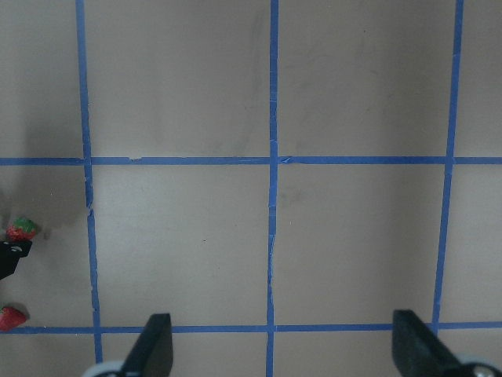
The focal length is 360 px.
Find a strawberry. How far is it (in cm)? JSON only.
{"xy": [11, 317], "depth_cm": 48.4}
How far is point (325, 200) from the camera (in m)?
0.492
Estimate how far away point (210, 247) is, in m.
0.498
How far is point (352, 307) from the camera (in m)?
0.517
